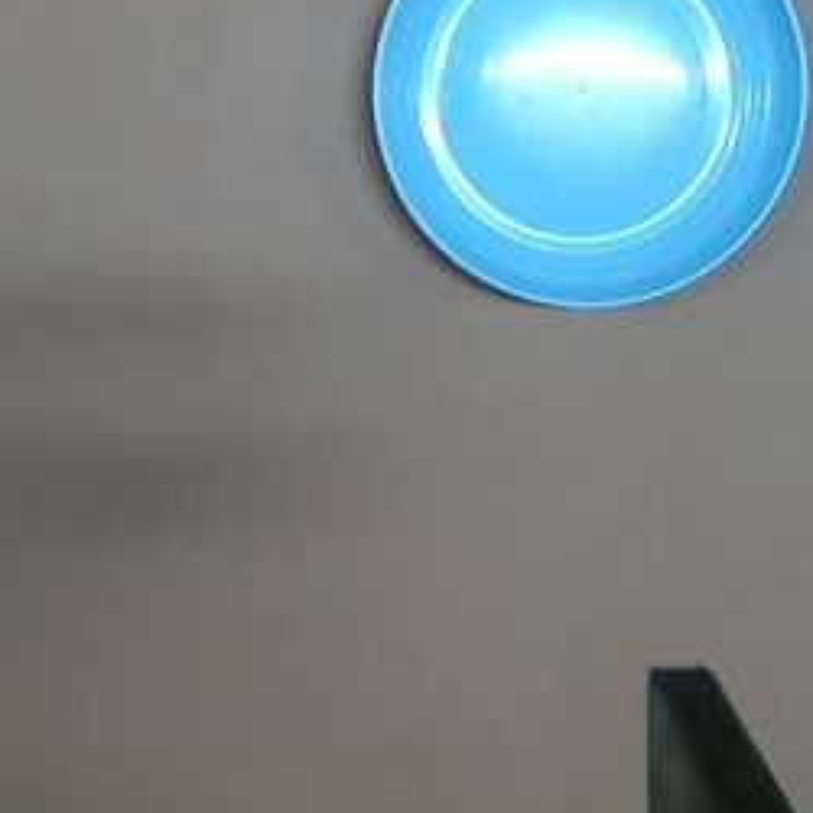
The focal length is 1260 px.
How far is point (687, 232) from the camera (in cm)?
58.3
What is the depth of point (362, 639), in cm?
60.9
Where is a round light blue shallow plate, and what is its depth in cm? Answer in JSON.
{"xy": [593, 47], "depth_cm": 58.5}
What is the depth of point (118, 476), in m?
0.60
